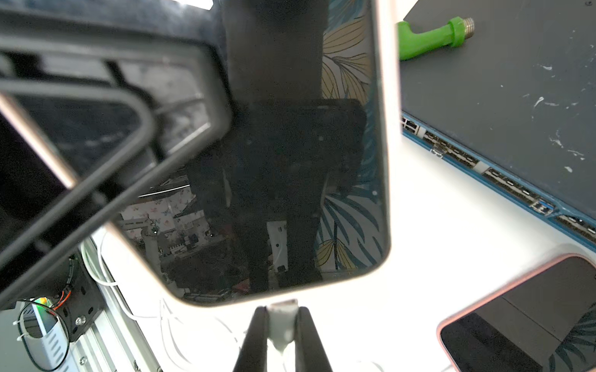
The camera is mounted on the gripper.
[INFO] depth at the surface at (536, 33) (mm): 279
[INFO] estimated 3D distance, the surface at (510, 201) to the surface at (437, 219) (mm): 72
[INFO] camera depth of the surface at (563, 5) (mm): 279
[INFO] farther item, the surface at (151, 322) vs the surface at (531, 317): surface at (151, 322)
[INFO] the surface at (510, 201) camera depth (mm): 289
[INFO] viewer distance to the surface at (436, 342) (mm): 276
[INFO] measured depth of the surface at (437, 219) (mm): 303
[INFO] the surface at (563, 5) distance from the surface at (436, 342) (mm): 350
